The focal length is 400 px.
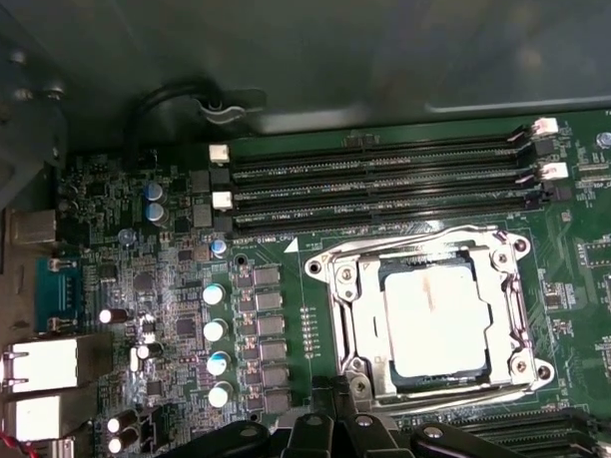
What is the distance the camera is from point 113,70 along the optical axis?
12.7 centimetres

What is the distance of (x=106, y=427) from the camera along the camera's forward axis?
0.523 feet

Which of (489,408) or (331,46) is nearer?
(331,46)

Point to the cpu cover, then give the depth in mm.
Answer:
(354,314), 166 mm

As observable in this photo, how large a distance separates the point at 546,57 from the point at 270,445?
163 millimetres

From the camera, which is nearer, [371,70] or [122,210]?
[371,70]

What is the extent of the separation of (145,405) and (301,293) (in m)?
0.080

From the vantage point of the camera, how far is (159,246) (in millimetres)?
174

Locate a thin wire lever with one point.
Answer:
[412, 239]

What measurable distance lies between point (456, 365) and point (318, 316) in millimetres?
60

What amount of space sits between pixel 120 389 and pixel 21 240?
0.072 m

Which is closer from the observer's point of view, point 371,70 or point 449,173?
point 371,70

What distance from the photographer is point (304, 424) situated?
105 millimetres

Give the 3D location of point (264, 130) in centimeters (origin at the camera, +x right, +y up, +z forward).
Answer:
(-1.9, 4.6, 18.5)

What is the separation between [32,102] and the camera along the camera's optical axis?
12.4 cm

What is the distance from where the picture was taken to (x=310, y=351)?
0.551 feet

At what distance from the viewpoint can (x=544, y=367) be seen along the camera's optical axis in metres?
0.170

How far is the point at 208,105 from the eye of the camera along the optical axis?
15.8 centimetres

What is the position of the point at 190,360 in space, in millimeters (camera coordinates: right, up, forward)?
(-49, -56, 166)
